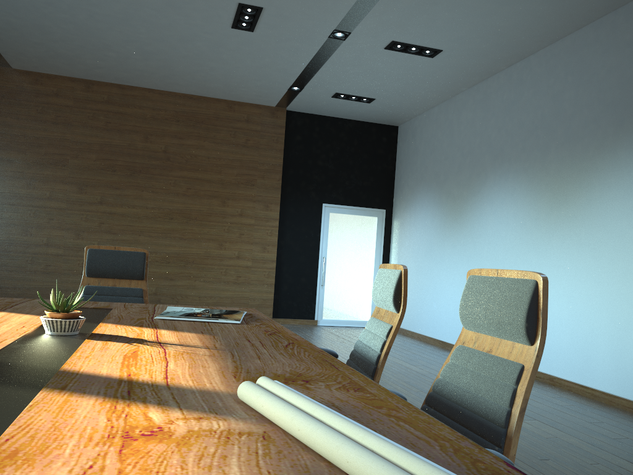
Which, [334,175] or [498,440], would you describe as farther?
[334,175]

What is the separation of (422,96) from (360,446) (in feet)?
26.5

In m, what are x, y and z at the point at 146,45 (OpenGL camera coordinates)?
(-2.15, 2.76, -6.95)

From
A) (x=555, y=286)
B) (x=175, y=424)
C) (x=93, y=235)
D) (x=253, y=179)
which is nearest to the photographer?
(x=175, y=424)

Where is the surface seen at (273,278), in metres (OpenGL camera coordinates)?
(-0.74, -0.26, -9.37)

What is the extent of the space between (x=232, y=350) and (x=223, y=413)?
727 mm

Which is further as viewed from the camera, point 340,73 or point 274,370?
point 340,73

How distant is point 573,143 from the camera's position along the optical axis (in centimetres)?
566

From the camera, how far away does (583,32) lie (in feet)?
18.5

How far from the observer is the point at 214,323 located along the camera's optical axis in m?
2.48

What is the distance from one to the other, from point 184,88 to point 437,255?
15.6 ft

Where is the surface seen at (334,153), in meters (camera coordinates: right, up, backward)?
(0.31, 1.95, -9.73)

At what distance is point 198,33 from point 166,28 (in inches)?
14.2

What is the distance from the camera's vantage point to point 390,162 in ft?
32.9

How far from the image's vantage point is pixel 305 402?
1.00 meters

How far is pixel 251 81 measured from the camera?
8077mm

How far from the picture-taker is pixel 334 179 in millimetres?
9741

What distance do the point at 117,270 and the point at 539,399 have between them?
3807 millimetres

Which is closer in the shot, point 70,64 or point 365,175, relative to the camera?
point 70,64

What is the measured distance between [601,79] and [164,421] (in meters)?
5.72

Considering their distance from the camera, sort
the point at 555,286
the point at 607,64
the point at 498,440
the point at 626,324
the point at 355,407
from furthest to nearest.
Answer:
1. the point at 555,286
2. the point at 607,64
3. the point at 626,324
4. the point at 498,440
5. the point at 355,407

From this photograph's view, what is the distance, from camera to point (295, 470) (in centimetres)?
80

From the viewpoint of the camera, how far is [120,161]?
28.5 ft
